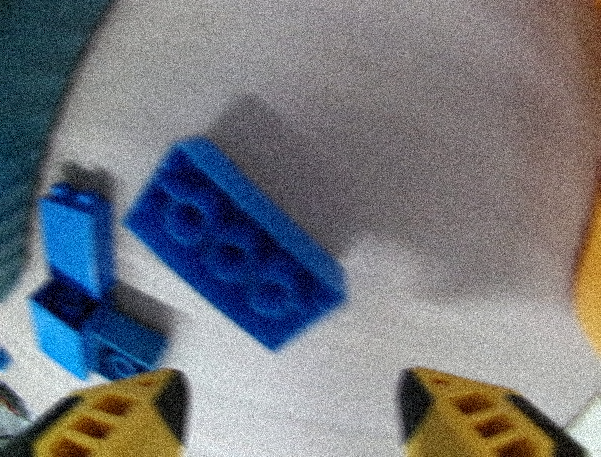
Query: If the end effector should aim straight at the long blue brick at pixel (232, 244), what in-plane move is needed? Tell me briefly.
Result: Shift it 21 mm left and 41 mm up.
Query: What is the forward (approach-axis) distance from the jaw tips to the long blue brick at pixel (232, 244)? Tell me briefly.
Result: Still 20 mm.
